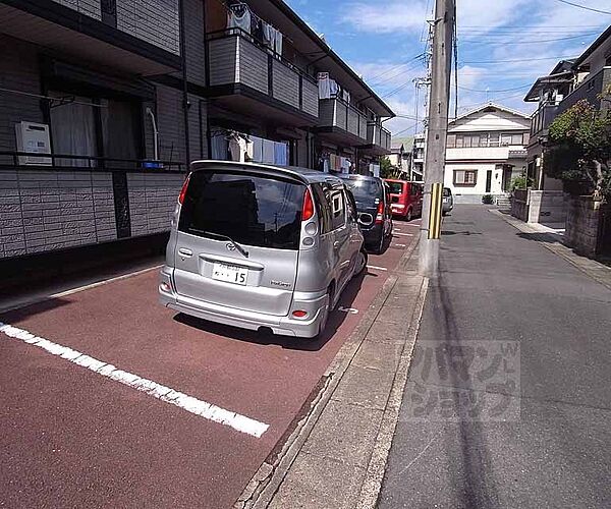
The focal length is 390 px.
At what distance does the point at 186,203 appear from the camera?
390cm

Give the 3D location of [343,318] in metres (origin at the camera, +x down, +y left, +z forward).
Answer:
(0.81, -0.49, 5.00)

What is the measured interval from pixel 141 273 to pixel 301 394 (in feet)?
13.1

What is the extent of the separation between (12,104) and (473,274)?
813 centimetres

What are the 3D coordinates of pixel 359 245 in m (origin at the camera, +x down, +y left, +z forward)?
(-0.14, -0.87, 6.27)

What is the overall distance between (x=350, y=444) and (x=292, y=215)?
197cm

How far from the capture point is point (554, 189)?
19.5 m

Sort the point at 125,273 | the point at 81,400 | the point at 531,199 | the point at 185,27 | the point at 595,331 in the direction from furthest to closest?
the point at 531,199, the point at 185,27, the point at 125,273, the point at 595,331, the point at 81,400

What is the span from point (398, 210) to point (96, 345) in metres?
15.5

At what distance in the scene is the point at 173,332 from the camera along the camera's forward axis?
4.03m

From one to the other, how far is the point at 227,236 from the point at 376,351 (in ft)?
6.23

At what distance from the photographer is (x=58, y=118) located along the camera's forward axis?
20.5 feet

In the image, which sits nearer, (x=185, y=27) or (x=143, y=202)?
(x=143, y=202)

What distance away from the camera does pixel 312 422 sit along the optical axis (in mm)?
2783

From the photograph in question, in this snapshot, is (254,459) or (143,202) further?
(143,202)

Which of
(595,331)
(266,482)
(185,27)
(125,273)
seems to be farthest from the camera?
(185,27)

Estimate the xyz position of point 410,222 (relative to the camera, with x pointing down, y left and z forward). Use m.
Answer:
(-1.48, -4.85, 18.02)

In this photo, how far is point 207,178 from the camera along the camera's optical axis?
3.84 metres

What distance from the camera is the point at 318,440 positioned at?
8.52ft

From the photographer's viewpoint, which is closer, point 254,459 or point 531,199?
point 254,459

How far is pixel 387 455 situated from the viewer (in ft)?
8.23

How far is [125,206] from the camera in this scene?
5.86 metres

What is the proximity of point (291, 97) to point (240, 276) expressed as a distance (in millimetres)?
8959
